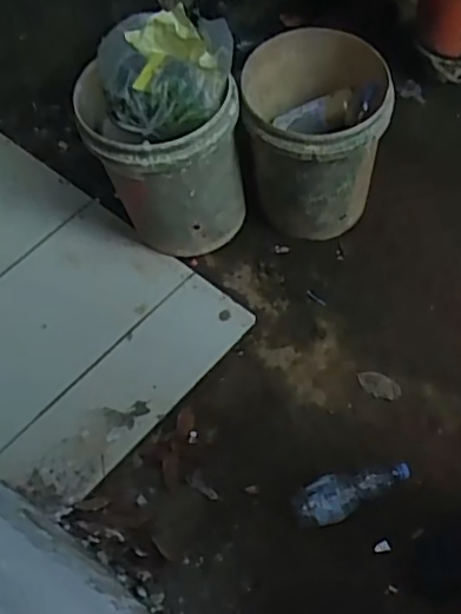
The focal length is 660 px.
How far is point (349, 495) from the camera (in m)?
1.224
